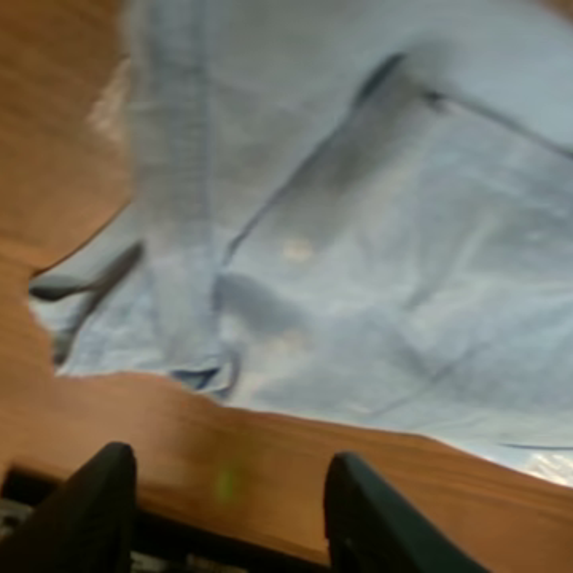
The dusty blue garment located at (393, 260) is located 4.3 inches from the end effector's fingertips.
